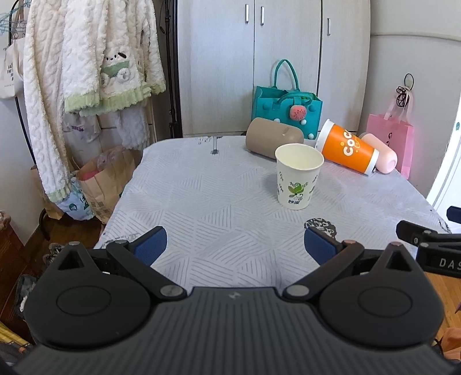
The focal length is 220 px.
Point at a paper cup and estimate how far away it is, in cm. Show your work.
Pixel: (300, 161)
Edges: (298, 143), (302, 208)
Size in the image = sqrt((302 - 298)^2 + (208 - 143)^2) = 65 px
Real size ≈ 9.7 cm
Distance from the camera = focal length * real size / size in the image = 220 * 9.7 / 65 = 32.8 cm
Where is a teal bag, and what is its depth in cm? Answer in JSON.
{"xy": [272, 103], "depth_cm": 81.8}
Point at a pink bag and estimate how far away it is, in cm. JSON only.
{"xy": [394, 132], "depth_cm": 78.4}
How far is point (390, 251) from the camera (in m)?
0.073
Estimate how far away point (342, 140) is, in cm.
39.8
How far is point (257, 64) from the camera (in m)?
0.904
